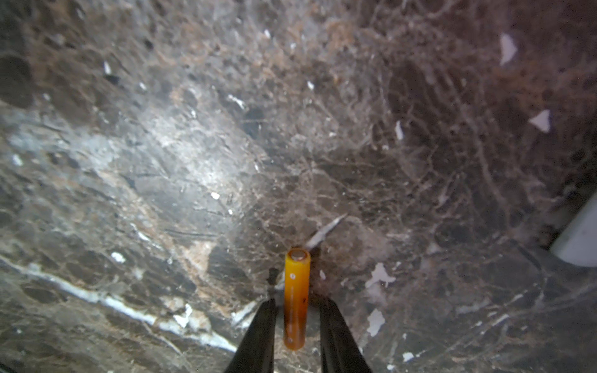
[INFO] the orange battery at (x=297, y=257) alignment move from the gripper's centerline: Right: 0.2 cm, up: 2.8 cm.
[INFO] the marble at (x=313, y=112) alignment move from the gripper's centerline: Right: 0.8 cm, up: 7.8 cm.
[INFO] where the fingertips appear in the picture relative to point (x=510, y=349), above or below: Above.
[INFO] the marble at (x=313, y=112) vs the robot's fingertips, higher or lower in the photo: Higher.
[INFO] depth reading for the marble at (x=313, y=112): 7.4 cm.
